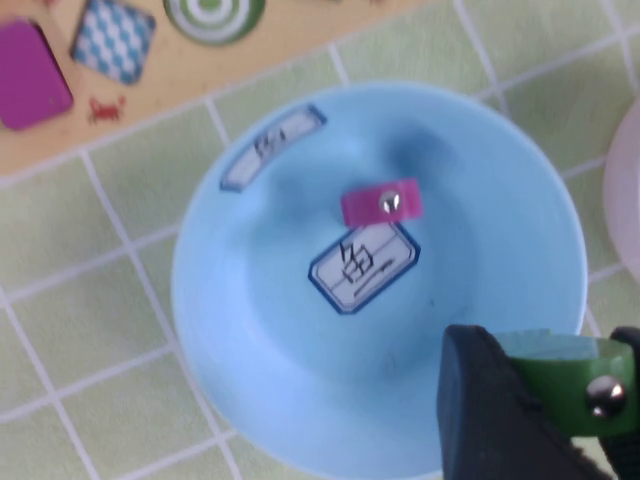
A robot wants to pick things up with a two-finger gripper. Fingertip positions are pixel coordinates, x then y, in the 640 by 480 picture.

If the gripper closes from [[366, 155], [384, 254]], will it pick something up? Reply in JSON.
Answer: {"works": true}

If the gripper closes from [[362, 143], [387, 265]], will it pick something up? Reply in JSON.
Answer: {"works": true}

